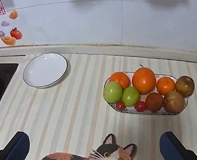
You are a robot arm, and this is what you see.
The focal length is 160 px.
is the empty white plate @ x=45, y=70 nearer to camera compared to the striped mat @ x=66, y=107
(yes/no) No
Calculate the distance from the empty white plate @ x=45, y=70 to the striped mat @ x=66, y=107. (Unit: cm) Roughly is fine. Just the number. 19
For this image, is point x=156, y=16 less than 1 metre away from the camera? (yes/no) Yes
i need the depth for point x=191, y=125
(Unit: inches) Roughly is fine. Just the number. 17
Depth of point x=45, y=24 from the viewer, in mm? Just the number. 571
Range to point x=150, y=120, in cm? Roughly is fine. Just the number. 45
